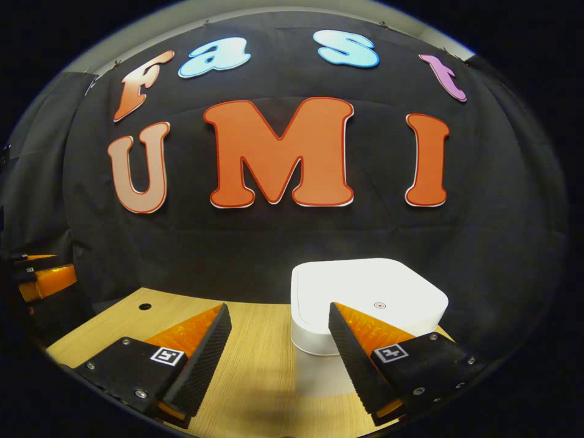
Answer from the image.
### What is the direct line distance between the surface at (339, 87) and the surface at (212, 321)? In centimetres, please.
approximately 52.9 cm

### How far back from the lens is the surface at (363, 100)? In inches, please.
approximately 14.3 in

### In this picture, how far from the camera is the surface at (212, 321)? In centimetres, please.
approximately 10.8 cm

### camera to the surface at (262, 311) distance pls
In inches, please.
approximately 21.6 in

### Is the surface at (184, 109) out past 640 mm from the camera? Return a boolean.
false

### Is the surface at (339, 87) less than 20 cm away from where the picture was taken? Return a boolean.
false

